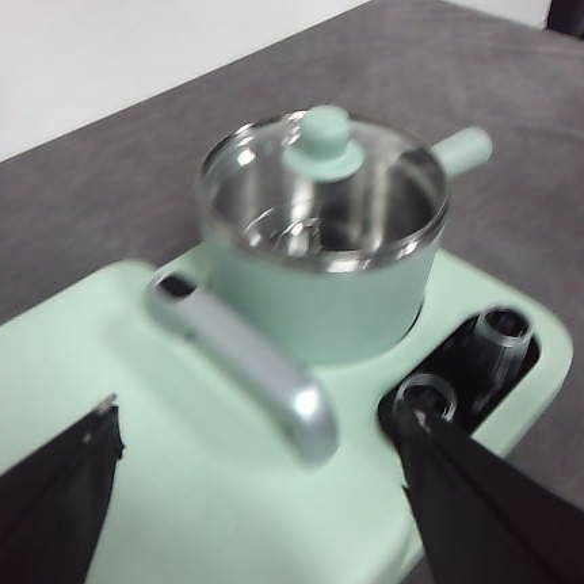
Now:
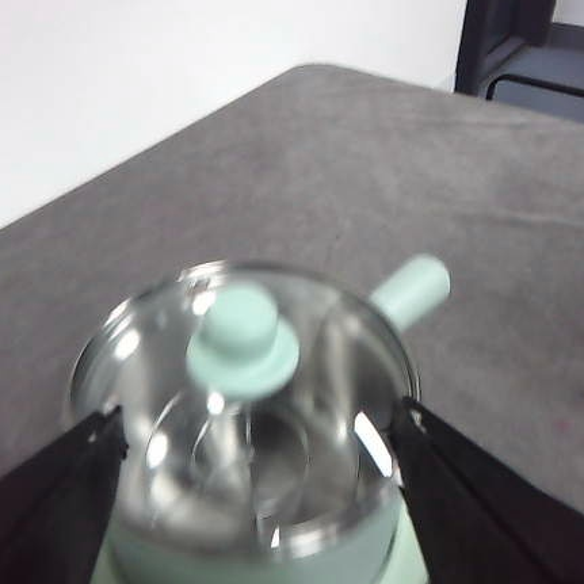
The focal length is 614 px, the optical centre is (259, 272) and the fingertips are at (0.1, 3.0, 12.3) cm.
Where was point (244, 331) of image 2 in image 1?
[326, 131]
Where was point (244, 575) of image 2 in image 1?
[305, 279]
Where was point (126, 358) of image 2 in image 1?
[243, 166]
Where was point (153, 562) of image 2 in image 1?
[246, 274]
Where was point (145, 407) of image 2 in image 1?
[250, 202]
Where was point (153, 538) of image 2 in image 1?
[250, 251]
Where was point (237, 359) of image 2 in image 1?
[318, 156]
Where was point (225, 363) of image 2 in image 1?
[308, 158]
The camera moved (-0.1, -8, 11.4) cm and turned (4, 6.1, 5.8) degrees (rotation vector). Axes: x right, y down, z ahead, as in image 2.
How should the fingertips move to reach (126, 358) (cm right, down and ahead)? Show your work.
In image 1: (243, 166)
Lens distortion: small
Corrected for the turn = (243, 166) rotated by (-4, -6.1, -5.8) degrees = (169, 214)
Parallax in y = 214 - 358 = -144 px
Pixels from centre = 214 - 272 = -58 px
Depth = (focal length * move down - pixels from centre * move ahead) / parallax = (614 * (-8) - (-58) * 11.4) / (-144) = (-4912 - (-661.2)) / (-144) = -4250.8 / (-144) = 29.5 cm
Right of the camera = (x - centre x) * depth / focal length = (126 - 259) * 29.5 / 614 = -6.4 cm
Down from the camera = (y - centre y) * depth / focal length = (358 - 272) * 29.5 / 614 = 4.1 cm
Offset = (right, down, depth) - fingertips = (-6.4, 4.1, 29.5) - (0.1, 3.0, 12.3) = (-6.5, 1.1, 17.2) cm
Between the fingers? no
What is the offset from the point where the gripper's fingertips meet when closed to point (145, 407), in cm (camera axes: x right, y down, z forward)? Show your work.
In image 1: (250, 202)
Lens distortion: small
Corrected for the turn = (250, 202) rotated by (-4, -6.1, -5.8) degrees = (180, 249)
Parallax in y = 249 - 407 = -158 px
Pixels from centre = 249 - 272 = -23 px
Depth = (focal length * move down - pixels from centre * move ahead) / parallax = (614 * (-8) - (-23) * 11.4) / (-158) = (-4912 - (-262.2)) / (-158) = -4649.8 / (-158) = 29.4 cm
Right of the camera = (x - centre x) * depth / focal length = (145 - 259) * 29.4 / 614 = -5.5 cm
Down from the camera = (y - centre y) * depth / focal length = (407 - 272) * 29.4 / 614 = 6.5 cm
Offset = (right, down, depth) - fingertips = (-5.5, 6.5, 29.4) - (0.1, 3.0, 12.3) = (-5.6, 3.5, 17.1) cm
Between the fingers? no
